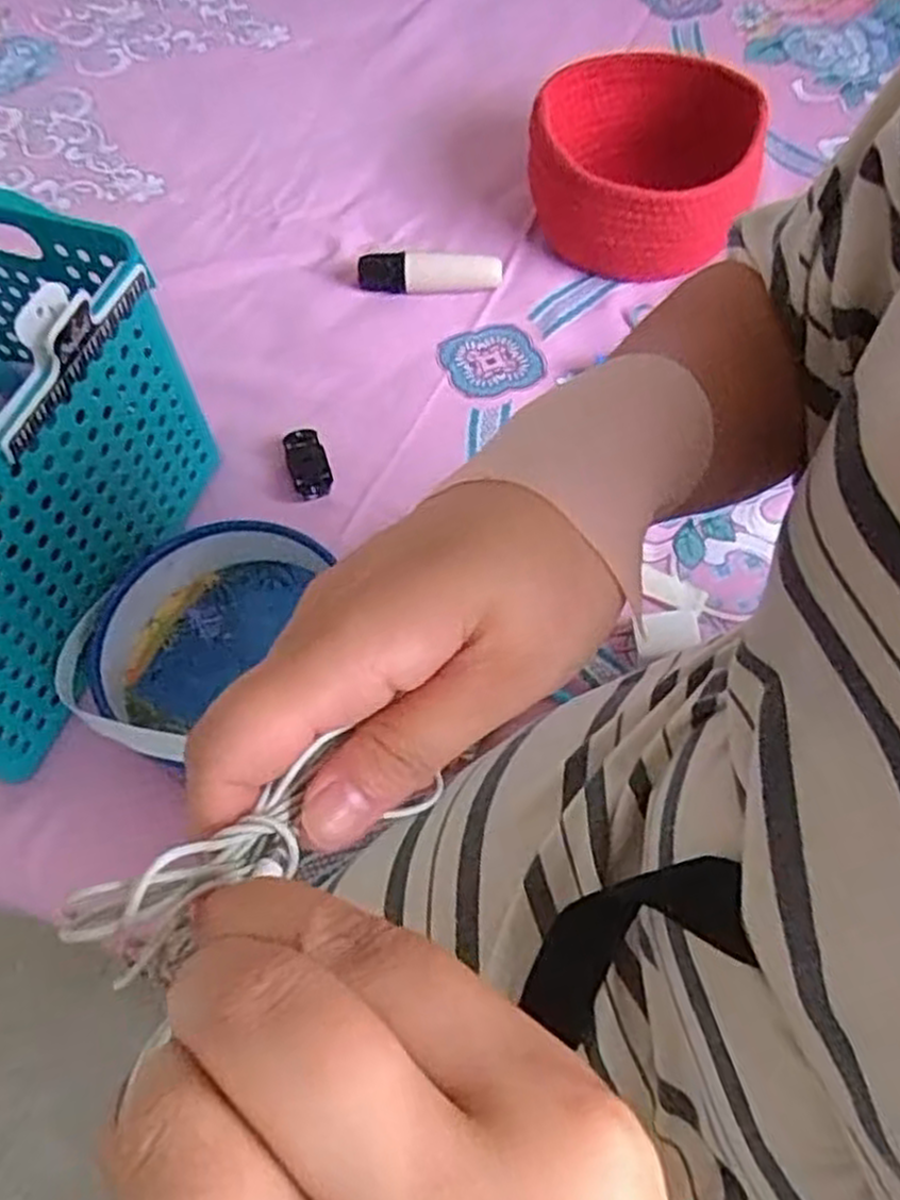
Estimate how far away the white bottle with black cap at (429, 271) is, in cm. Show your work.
Opposite edges: (355, 272), (503, 272)
Physical span ≈ 13.9 cm
Apparent span = 503 - 355 = 148 px
Focal length ≈ 840 px
Depth = focal length · physical span / apparent span = 840 · 13.9 / 148 = 78.9 cm
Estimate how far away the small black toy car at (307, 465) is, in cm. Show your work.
Opposite edges: (296, 429), (318, 500)
Physical span ≈ 6.2 cm
Apparent span = √((318 - 296)² + (500 - 429)²) = 74 px
Depth = focal length · physical span / apparent span = 840 · 6.2 / 74 = 70.4 cm
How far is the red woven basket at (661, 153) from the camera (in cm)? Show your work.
Opposite edges: (526, 165), (763, 163)
Physical span ≈ 21.9 cm
Apparent span = √((763 - 526)² + (165 - 163)²) = 237 px
Depth = focal length · physical span / apparent span = 840 · 21.9 / 237 = 77.6 cm
